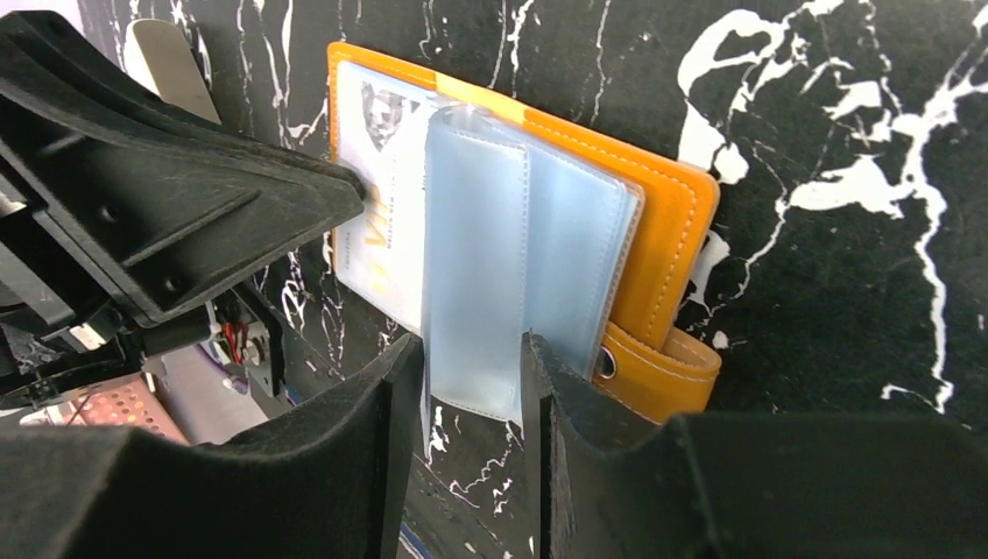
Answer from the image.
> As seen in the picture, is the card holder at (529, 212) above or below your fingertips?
above
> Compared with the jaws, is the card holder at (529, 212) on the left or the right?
right
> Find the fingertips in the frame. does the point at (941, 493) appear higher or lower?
lower
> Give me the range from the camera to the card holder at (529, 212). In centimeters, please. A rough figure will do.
13
